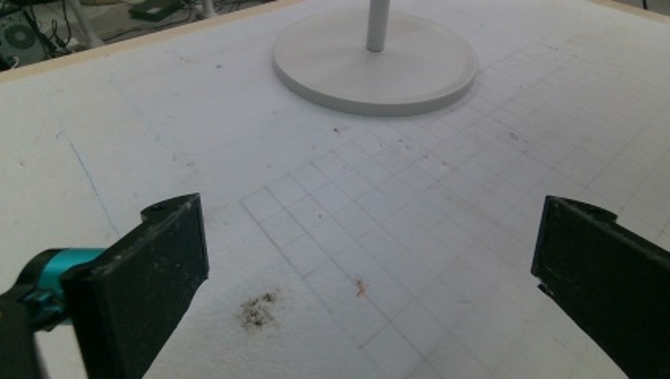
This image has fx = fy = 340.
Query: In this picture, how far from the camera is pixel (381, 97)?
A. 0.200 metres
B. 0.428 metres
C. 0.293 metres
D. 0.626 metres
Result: C
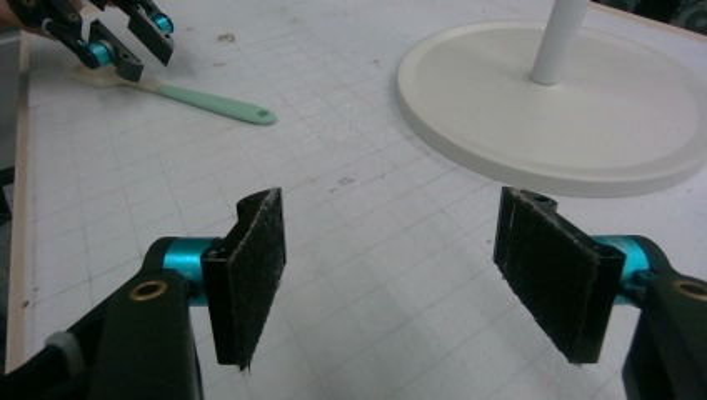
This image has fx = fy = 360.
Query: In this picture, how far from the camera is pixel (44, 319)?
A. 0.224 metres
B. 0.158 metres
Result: B
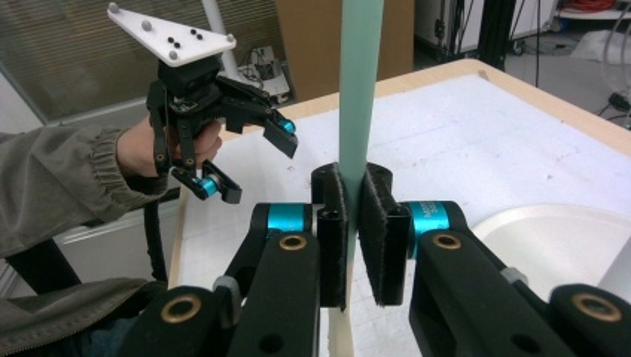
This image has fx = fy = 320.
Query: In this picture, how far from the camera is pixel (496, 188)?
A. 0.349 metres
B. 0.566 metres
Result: A
